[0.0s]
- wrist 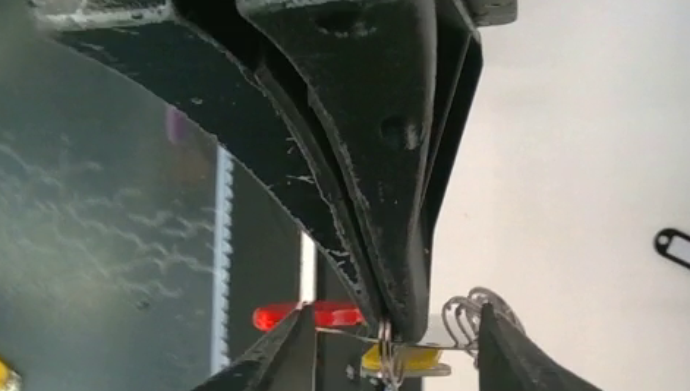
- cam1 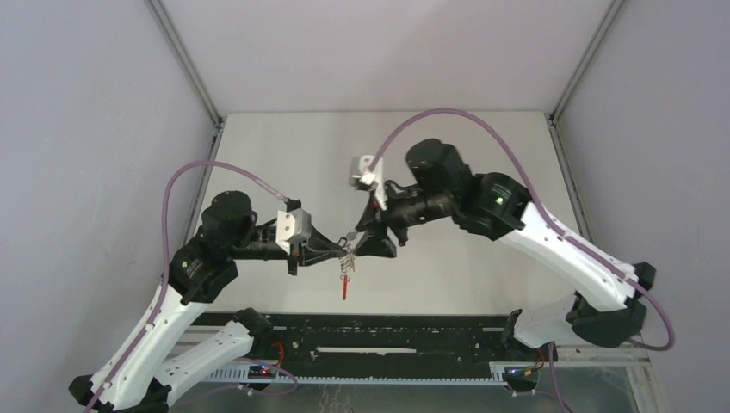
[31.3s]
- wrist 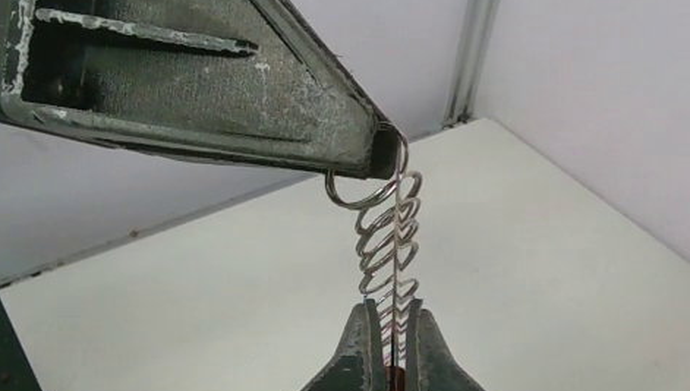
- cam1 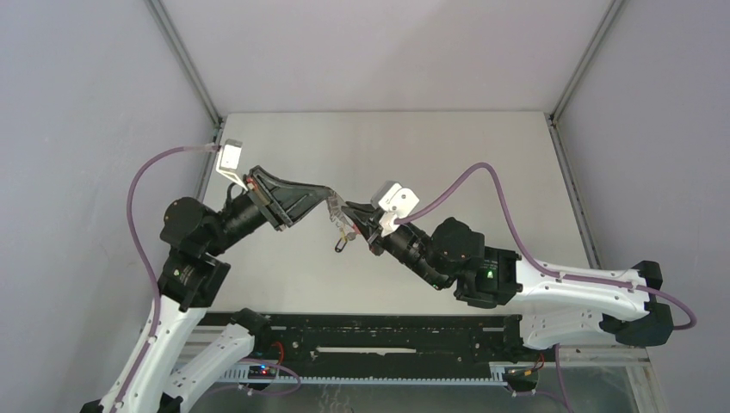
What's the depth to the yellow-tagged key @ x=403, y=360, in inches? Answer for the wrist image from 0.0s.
Measured from the camera, the yellow-tagged key @ x=403, y=360 is 6.8 inches away.
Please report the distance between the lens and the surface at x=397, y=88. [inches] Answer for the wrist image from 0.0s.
Seen from the camera, the surface at x=397, y=88 lies at a depth of 3.7 inches.
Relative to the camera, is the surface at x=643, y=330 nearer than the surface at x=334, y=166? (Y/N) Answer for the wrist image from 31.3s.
N
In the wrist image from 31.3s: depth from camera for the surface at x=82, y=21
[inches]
The camera's distance to the surface at x=82, y=21 comes out to 6.0 inches.
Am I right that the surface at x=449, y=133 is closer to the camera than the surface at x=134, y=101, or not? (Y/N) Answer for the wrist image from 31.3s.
N
